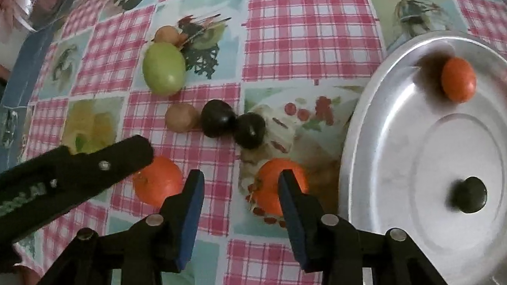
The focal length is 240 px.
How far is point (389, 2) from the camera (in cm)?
17.7
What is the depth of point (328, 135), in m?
0.161
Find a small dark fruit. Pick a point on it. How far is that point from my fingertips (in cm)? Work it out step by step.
Where the fingertips would meet: pixel (240, 180), depth ≈ 12.9 cm
Small dark fruit: pixel (249, 131), depth ≈ 15.8 cm
Ahead = object depth - fingertip depth = 15.8 - 12.9 = 2.9 cm
Right of the fingertips ≈ 0.6 cm
Down from the fingertips ≈ -2.6 cm
Distance = √(ahead² + right² + down²) = √(2.9² + 0.6² + (-2.6)²) = 3.9 cm
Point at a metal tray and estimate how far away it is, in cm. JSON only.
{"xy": [413, 143], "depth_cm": 13.8}
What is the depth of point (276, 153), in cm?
16.9
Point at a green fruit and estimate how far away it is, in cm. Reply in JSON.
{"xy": [164, 71], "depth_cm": 18.3}
